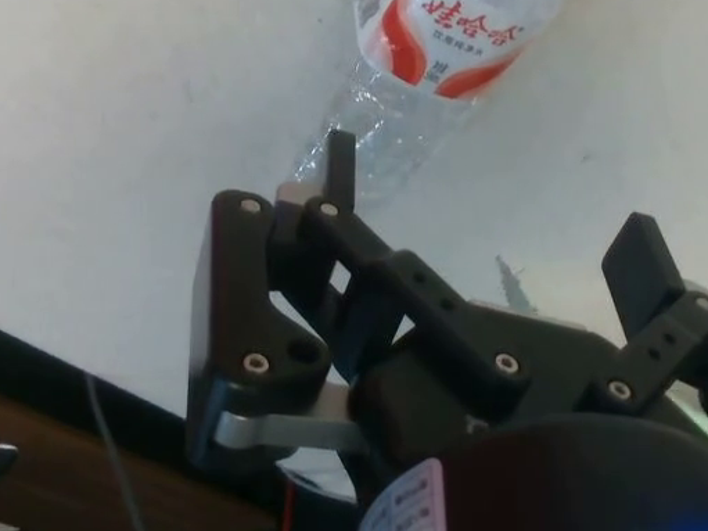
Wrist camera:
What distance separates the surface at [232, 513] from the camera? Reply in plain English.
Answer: Relative to the camera, the surface at [232, 513] sits at a depth of 115.3 cm.
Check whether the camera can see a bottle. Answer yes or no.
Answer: Yes
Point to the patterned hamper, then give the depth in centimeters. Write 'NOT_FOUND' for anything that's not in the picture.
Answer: NOT_FOUND
